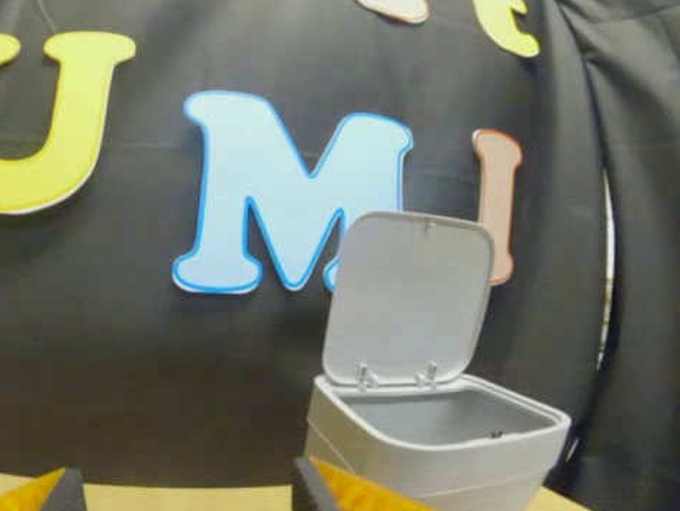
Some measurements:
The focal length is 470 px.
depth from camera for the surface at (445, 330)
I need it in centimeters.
57.4 centimeters.

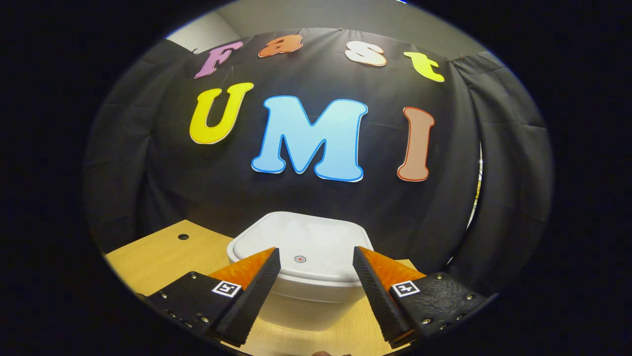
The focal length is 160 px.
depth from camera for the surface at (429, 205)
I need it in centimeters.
50.4 centimeters.

